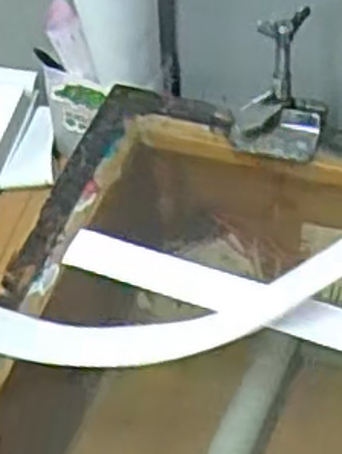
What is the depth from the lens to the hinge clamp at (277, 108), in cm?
59.2
